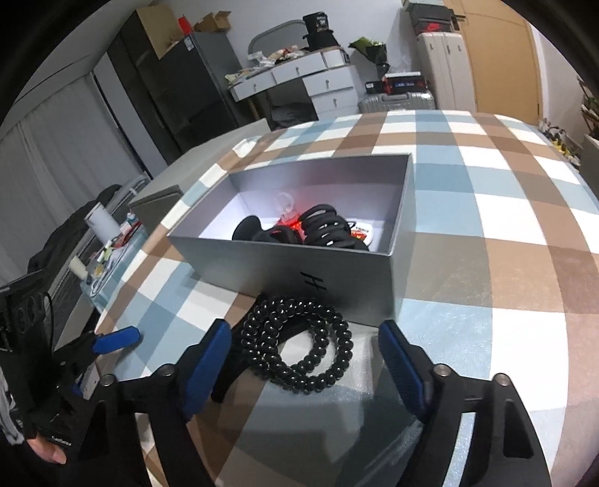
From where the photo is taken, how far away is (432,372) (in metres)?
0.067

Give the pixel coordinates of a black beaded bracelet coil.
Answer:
(300, 345)

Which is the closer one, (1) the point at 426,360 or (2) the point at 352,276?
(1) the point at 426,360

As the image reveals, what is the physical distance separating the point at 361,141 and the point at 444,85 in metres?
1.333

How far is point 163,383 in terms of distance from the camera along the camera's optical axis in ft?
0.200

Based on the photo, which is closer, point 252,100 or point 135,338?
point 135,338

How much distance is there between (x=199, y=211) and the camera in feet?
0.654

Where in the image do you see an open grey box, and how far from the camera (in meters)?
(300, 270), 0.118 meters

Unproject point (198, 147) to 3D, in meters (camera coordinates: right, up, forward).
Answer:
(-0.392, 0.412, 0.705)

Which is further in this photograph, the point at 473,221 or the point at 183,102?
the point at 183,102

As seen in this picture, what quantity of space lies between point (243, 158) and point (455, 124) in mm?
458

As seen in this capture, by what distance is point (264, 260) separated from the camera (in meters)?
0.126

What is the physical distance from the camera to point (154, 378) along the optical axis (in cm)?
6.4

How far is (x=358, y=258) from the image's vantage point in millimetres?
93

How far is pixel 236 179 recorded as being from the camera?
22.3 centimetres

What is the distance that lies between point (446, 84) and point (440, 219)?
1511 mm

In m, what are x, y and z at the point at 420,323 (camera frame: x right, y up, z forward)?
(0.068, -0.038, 0.122)

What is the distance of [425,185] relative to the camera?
0.206 m

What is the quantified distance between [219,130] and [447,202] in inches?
84.62
